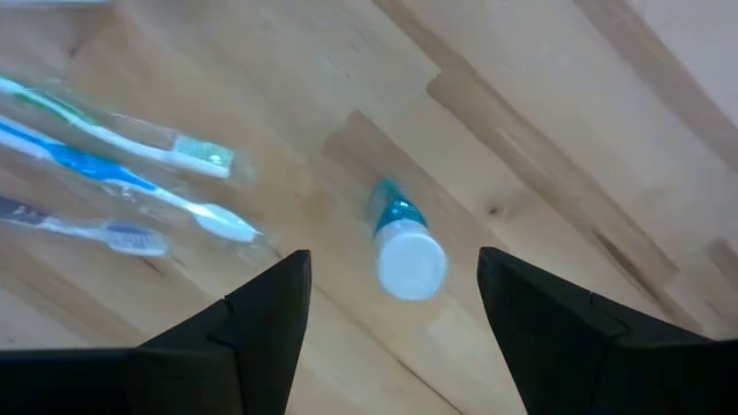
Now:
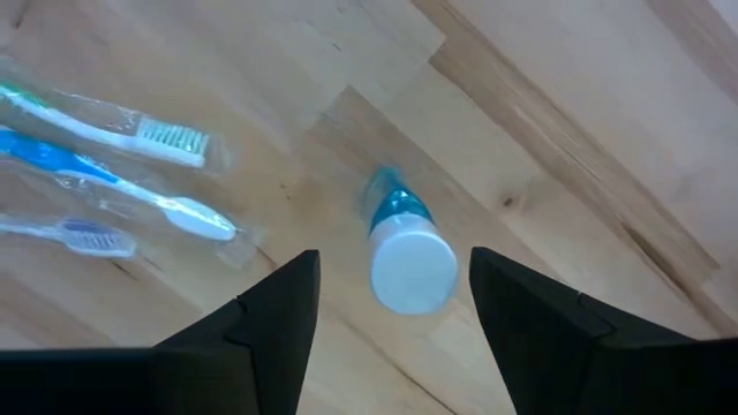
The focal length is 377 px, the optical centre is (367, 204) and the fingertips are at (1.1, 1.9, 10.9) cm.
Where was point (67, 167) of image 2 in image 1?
[112, 177]
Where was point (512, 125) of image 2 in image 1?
[498, 145]
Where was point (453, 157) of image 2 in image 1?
[446, 172]
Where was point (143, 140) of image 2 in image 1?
[178, 154]
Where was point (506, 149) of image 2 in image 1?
[492, 166]
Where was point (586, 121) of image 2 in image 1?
[563, 144]
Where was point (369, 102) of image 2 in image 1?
[374, 123]
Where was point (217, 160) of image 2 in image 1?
[240, 172]
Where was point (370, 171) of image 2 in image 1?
[373, 183]
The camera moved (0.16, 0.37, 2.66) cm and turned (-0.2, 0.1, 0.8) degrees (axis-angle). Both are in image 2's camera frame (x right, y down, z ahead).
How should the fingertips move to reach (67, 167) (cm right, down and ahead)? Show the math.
Match in image 1: (112, 177)
Lens distortion: small
Corrected for the turn = (112, 177) rotated by (0.2, -0.1, -0.8) degrees = (111, 179)
Parallax in x = 111 - 67 = 44 px
Pixels from centre = 111 - 367 = -256 px
Depth = (focal length × move right - pixels from centre × move ahead) / parallax = (377 × 0.16 - (-256) × 2.66) / 44 = (60.32 - (-680.96)) / 44 = 741.28 / 44 = 16.8 cm
Right of the camera = (x - centre x) × depth / focal length = (67 - 367) × 16.8 / 377 = -13.4 cm
Down from the camera = (y - centre y) × depth / focal length = (167 - 204) × 16.8 / 377 = -1.6 cm
From the fingertips = (right, down, depth) - fingertips = (-13.4, -1.6, 16.8) - (1.1, 1.9, 10.9) = (-14.5, -3.5, 5.9) cm
If I closed now, would that point be between the fingertips? no
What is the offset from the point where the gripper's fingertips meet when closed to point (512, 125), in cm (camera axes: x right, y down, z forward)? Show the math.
Match in image 1: (498, 145)
Lens distortion: small
Corrected for the turn = (498, 145) rotated by (0.2, -0.1, -0.8) degrees = (496, 142)
Parallax in y = 142 - 125 = 17 px
Pixels from centre = 142 - 204 = -62 px
Depth = (focal length × move down - pixels from centre × move ahead) / parallax = (377 × 0.37 - (-62) × 2.66) / 17 = (139.49 - (-164.92)) / 17 = 304.41 / 17 = 17.9 cm
Right of the camera = (x - centre x) × depth / focal length = (512 - 367) × 17.9 / 377 = 6.9 cm
Down from the camera = (y - centre y) × depth / focal length = (125 - 204) × 17.9 / 377 = -3.8 cm
From the fingertips = (right, down, depth) - fingertips = (6.9, -3.8, 17.9) - (1.1, 1.9, 10.9) = (5.8, -5.7, 7.0) cm
If I closed now, would that point be between the fingertips? no
